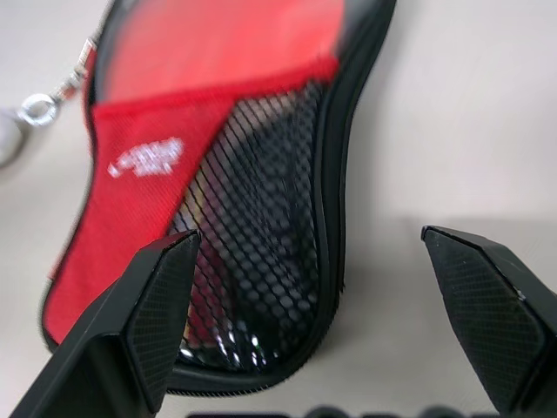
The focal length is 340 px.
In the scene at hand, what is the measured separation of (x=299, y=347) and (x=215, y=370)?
27 mm

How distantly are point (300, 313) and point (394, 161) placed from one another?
7.1 cm

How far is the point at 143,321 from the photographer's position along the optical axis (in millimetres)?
65

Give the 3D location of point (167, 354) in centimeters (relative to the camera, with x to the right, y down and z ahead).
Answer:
(-2.4, 3.2, 7.6)

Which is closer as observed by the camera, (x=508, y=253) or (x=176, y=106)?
(x=508, y=253)

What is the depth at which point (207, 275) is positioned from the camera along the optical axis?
119 millimetres

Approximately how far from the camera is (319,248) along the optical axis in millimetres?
109

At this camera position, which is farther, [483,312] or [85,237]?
[85,237]

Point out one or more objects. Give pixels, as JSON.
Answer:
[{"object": "mesh pocket", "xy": [251, 235]}]

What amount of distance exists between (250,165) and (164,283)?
0.053m

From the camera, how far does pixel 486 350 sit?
74mm

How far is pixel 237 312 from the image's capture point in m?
0.110

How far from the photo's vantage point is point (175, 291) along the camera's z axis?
0.083 meters

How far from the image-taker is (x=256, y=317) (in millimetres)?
107

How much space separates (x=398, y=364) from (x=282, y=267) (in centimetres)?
4.4

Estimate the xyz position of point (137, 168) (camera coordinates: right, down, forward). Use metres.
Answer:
(-0.053, -0.016, 0.134)

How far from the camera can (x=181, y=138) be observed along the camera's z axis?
5.10 inches
